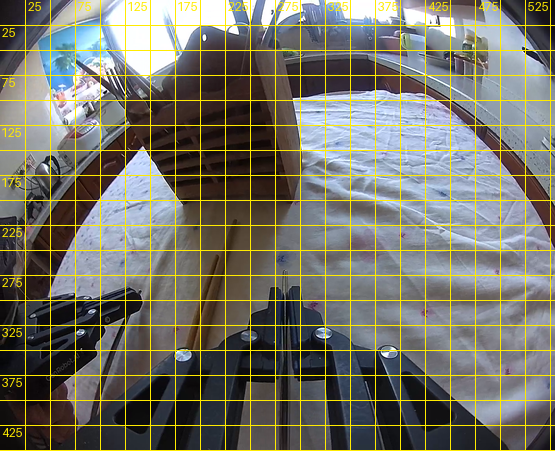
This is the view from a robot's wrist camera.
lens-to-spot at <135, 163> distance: 0.403 m
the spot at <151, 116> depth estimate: 0.139 m
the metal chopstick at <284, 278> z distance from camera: 0.141 m
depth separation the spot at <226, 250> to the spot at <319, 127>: 0.104 m
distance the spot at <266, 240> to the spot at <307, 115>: 0.250 m
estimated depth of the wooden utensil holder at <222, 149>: 0.161 m
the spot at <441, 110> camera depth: 0.267 m
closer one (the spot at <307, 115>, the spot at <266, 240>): The spot at <266, 240>
